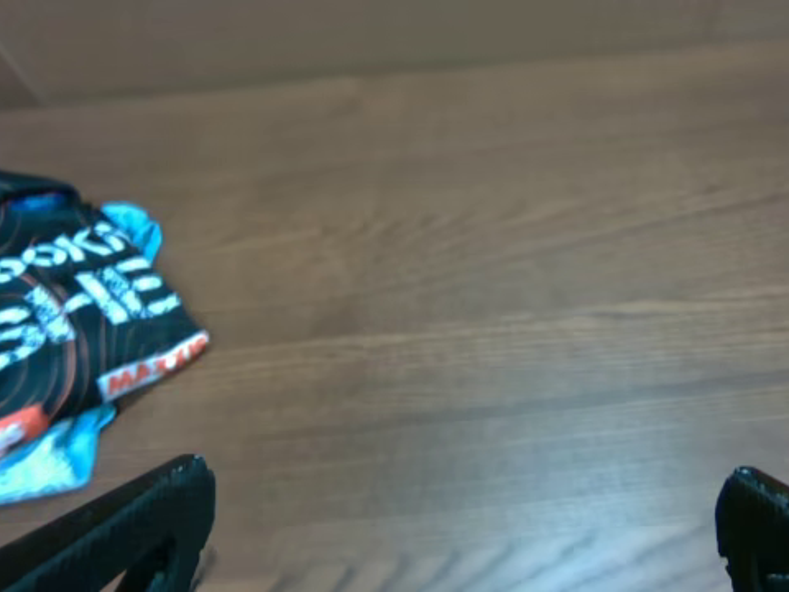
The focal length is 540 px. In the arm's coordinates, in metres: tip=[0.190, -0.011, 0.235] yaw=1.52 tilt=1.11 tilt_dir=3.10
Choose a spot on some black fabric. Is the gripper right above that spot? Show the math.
Black fabric: at (43, 331)
Where the gripper would land: below the picture
Gap right in the picture ≈ -0.277 m
Gap up in the picture ≈ 0.157 m
Picture right, in the arm's axes = (cos(yaw), sin(yaw)) = (cos(1.52), sin(1.52)) = (0.051, 0.999)
Picture up, in the arm's axes = (-sin(yaw), cos(yaw)) = (-0.999, 0.051)
Move = gap right × picture right + gap up × picture up = -0.277 × (0.051, 0.999) + 0.157 × (-0.999, 0.051) = (-0.171, -0.269) m
New position = tip + move = (0.190, -0.011) + (-0.171, -0.269) = (0.019, -0.280) m
Length of the move = √((-0.171)² + (-0.269)²) = 0.319 m
Lined up (within 0.02 m)? 0.319 ≥ 0.02, so no
